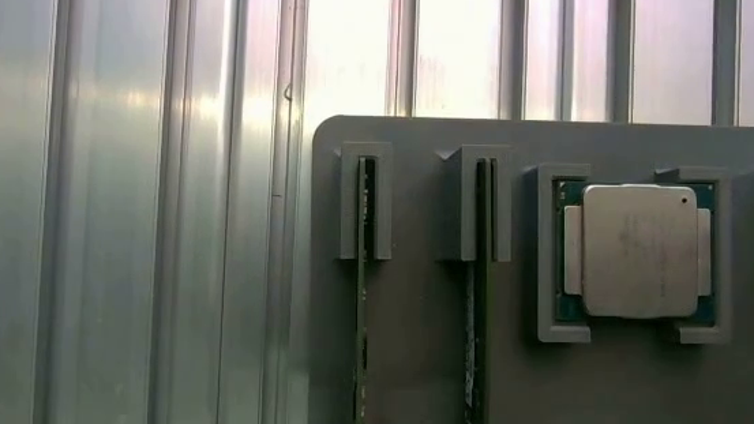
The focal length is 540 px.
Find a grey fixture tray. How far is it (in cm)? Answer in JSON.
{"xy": [421, 376], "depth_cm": 18.1}
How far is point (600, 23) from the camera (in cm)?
19.5
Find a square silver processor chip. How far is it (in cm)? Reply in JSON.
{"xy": [638, 251], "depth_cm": 17.1}
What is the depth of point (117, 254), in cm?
18.6
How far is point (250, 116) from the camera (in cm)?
19.0
